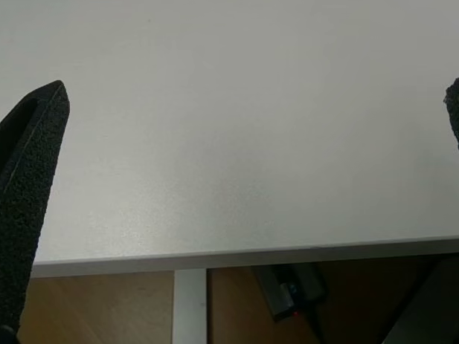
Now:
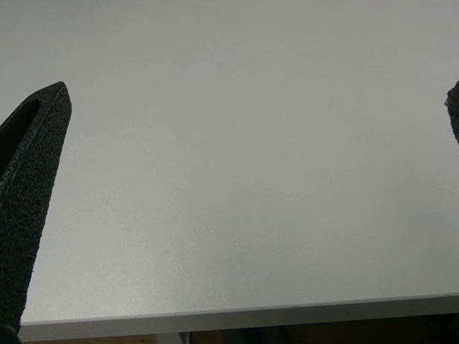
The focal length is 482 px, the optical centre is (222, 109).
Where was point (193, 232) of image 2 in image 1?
[203, 167]
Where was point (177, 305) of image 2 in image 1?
[188, 245]
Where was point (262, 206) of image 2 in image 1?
[277, 139]
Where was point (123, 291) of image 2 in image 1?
[131, 230]
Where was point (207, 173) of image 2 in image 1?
[216, 101]
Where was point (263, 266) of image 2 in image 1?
[278, 204]
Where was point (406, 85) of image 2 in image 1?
out of view
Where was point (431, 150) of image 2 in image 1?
out of view
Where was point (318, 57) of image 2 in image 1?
out of view
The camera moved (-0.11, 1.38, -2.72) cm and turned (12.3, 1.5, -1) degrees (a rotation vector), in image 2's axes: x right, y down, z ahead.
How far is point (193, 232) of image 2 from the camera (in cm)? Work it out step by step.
Match in image 1: (203, 167)
Lens distortion: small
With the camera's turn undone = (203, 167) rotated by (-12.3, -1.5, 1) degrees = (187, 276)
Shift in y = 276 - 232 = 44 px
Pixels from centre = 276 - 109 = 167 px
Depth = (focal length · move down - pixels from centre · move ahead) / shift = (482 · 1.38 - 167 · (-2.72)) / 44 = (665.16 - (-454.24)) / 44 = 1119.4 / 44 = 25.4 cm
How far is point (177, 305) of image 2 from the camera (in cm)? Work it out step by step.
Match in image 1: (188, 245)
Lens distortion: small
With the camera's turn undone = (188, 245) rotated by (-12.3, -1.5, 1) degrees = (168, 366)
Shift in y = 366 - 305 = 61 px
Pixels from centre = 366 - 109 = 257 px
Depth = (focal length · move down - pixels from centre · move ahead) / shift = (482 · 1.38 - 257 · (-2.72)) / 61 = (665.16 - (-699.04)) / 61 = 1364.2 / 61 = 22.4 cm
